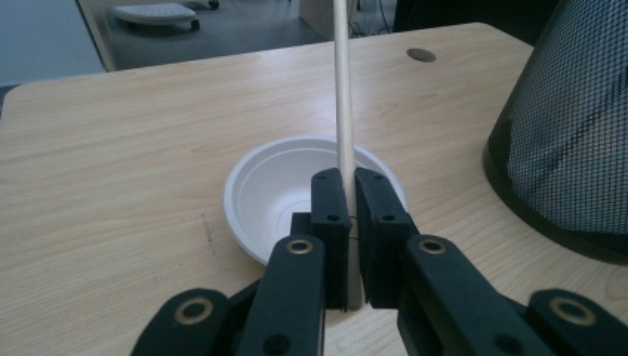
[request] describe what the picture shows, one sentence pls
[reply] A black two-fingered gripper holds a thin pale stick upright over a light wood table, with a white bowl behind it and a black mesh bin to the right.
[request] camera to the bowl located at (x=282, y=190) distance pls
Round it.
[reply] The bowl located at (x=282, y=190) lies at roughly 29 centimeters from the camera.
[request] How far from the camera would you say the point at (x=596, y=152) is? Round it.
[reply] The point at (x=596, y=152) is at a depth of 23 centimeters.
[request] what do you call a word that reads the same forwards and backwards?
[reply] A palindrome
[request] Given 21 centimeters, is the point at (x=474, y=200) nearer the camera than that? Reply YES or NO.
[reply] NO
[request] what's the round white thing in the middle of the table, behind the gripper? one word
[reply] Bowl
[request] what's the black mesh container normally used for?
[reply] It's normally used for holding waste paper and other rubbish.
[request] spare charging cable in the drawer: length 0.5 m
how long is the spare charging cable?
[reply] The spare charging cable is 0.5 m long.
